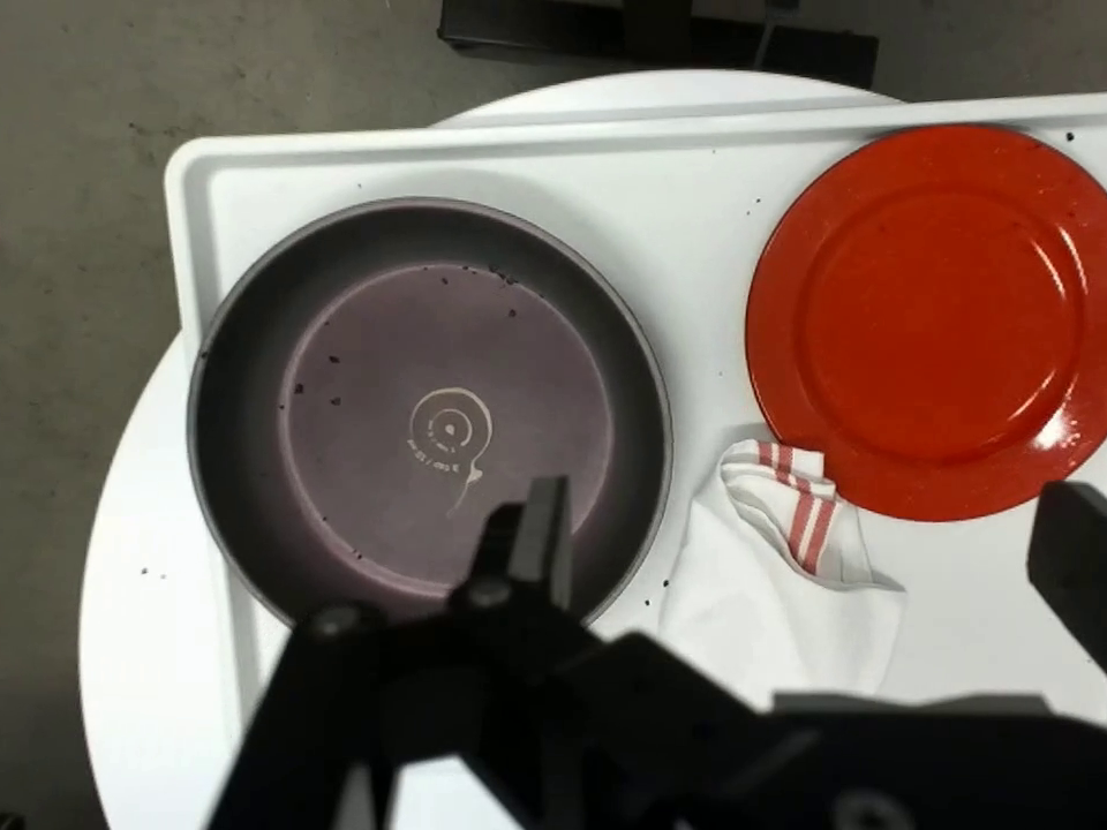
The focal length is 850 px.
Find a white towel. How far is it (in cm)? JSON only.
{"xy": [788, 629], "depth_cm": 60.8}
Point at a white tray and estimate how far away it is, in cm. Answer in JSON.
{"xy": [694, 128], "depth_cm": 54.5}
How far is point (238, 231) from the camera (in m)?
0.576
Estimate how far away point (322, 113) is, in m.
1.297
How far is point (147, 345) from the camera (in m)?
1.382
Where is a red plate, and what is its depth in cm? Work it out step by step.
Position in the image: (949, 323)
Edges: (804, 190), (1095, 451)
Span in pixels = sqrt((1095 - 804)**2 + (451 - 190)**2) = 391 px
True span ~ 26.0 cm
Distance from the camera = focal length * true span / span in pixels = 850 * 26.0 / 391 = 56.5 cm
